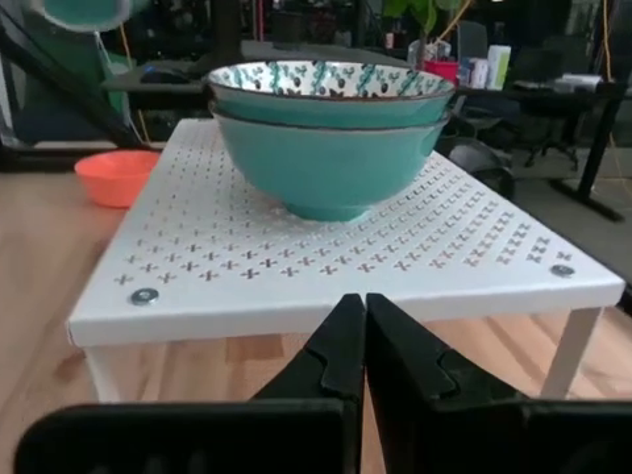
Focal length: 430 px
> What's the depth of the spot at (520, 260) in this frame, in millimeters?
192
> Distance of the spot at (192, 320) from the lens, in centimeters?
15.0
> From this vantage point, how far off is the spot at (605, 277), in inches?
7.1
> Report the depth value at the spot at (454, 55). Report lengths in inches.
92.3
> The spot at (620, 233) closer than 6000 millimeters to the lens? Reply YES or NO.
YES
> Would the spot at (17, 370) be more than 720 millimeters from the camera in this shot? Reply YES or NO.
NO
